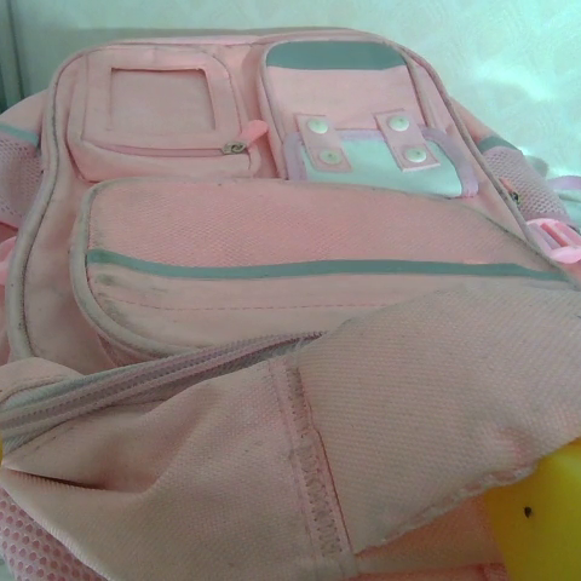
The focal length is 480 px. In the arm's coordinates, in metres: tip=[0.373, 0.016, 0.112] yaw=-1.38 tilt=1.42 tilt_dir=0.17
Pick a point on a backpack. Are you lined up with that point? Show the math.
Backpack: pixel (274, 311)
Where the gripper would land, going straight down: (213, 533)
Offset right in the image ≈ 0.019 m
Offset up in the image ≈ 0.084 m
Image right, in the arm's axes = (cos(yaw), sin(yaw)) = (cos(-1.38), sin(-1.38)) = (0.190, -0.982)
Image up, in the arm's axes = (-sin(yaw), cos(yaw)) = (0.982, 0.190)
Move = offset right · image right + offset up · image up = 0.019 · (0.190, -0.982) + 0.084 · (0.982, 0.190) = (0.086, -0.003) m
Goal = tip + move = (0.373, 0.016) + (0.086, -0.003) = (0.459, 0.013) m
Distance to move = √(0.086² + (-0.003)²) = 0.086 m
Lined up (within 0.02 m)? 0.086 ≥ 0.02, so no
